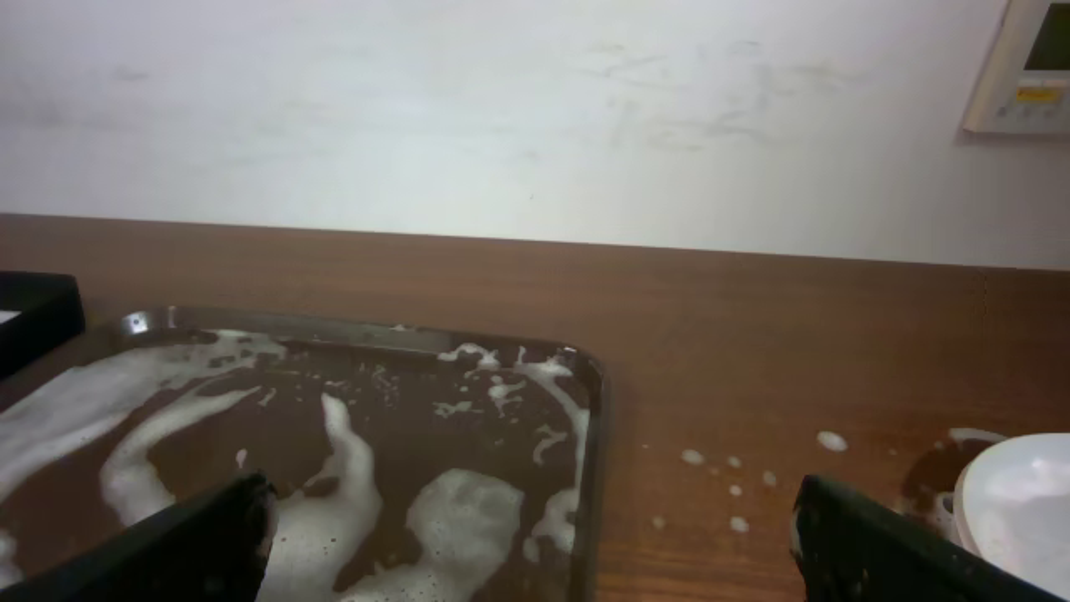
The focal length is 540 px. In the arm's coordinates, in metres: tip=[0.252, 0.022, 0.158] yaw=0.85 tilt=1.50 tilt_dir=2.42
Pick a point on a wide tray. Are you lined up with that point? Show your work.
Wide tray: pixel (465, 407)
Going straight down, the gripper lands: below the image
Gap right in the image ~ -0.046 m
Gap up in the image ~ 0.223 m
Image right, in the arm's axes = (cos(yaw), sin(yaw)) = (cos(0.85), sin(0.85)) = (0.660, 0.751)
Image up, in the arm's axes = (-sin(yaw), cos(yaw)) = (-0.751, 0.660)
Move = gap right * image right + gap up * image up = -0.046 * (0.660, 0.751) + 0.223 * (-0.751, 0.660) = (-0.198, 0.113) m
New position = tip + move = (0.252, 0.022) + (-0.198, 0.113) = (0.054, 0.135) m
Distance to move = sqrt((-0.198)**2 + 0.113**2) = 0.228 m
Lined up (within 0.02 m)? 0.228 >= 0.02, so no
